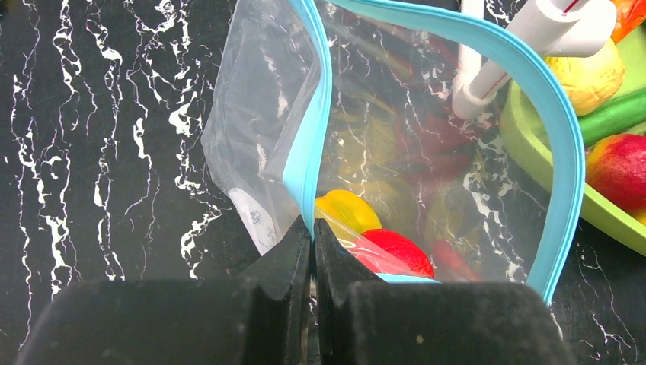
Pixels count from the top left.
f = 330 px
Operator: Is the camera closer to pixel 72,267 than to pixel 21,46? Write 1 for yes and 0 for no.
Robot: 1
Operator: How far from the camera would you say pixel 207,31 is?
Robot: 423 millimetres
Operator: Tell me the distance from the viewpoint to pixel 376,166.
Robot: 371 millimetres
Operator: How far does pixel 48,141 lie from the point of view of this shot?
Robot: 402 millimetres
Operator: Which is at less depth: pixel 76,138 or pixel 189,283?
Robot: pixel 189,283
